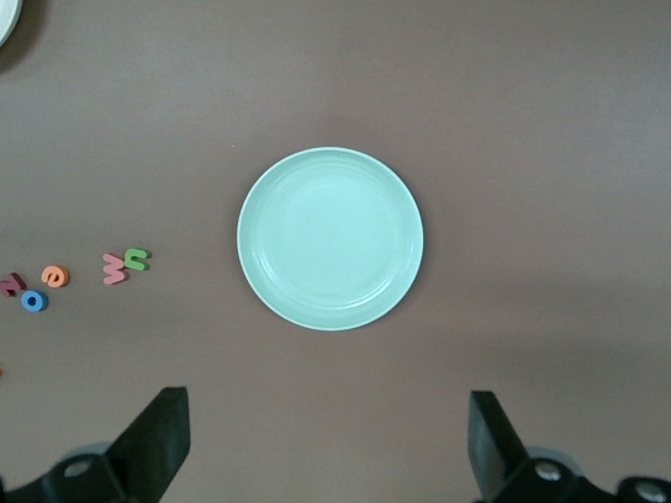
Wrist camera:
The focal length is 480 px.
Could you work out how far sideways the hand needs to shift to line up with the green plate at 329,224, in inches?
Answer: 0.9 in to the left.
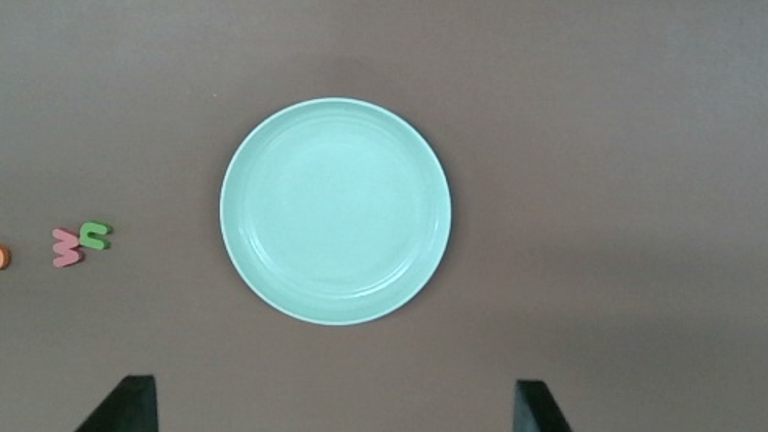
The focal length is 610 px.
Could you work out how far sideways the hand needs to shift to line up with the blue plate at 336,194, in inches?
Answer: 1.0 in to the left.
